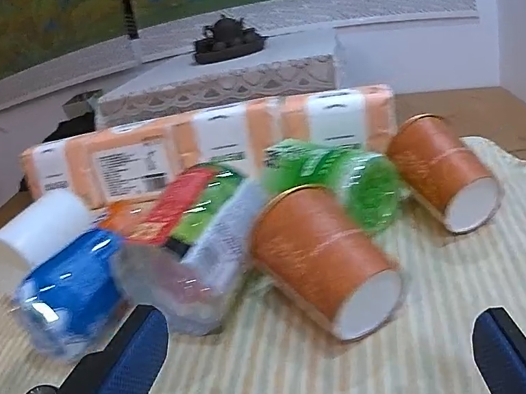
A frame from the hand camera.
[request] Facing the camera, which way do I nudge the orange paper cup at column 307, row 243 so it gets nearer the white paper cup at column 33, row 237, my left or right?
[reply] right
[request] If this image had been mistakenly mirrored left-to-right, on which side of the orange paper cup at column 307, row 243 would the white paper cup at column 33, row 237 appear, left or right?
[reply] right
